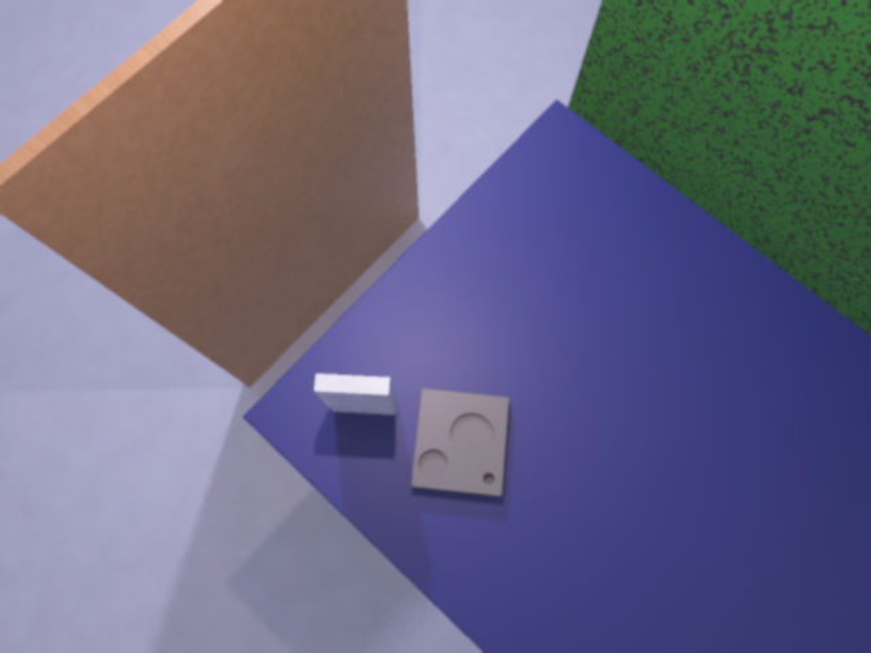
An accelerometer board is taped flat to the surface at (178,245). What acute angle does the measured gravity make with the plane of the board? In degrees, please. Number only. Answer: 0
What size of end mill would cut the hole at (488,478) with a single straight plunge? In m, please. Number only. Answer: 0.013
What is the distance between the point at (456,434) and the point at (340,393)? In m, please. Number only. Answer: 0.168
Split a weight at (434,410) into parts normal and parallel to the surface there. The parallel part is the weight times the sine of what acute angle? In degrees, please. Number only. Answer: 0
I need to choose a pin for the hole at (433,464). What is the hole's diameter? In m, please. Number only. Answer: 0.035
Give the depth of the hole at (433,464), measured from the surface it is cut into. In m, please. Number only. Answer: 0.007
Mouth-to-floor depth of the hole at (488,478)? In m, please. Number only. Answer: 0.012
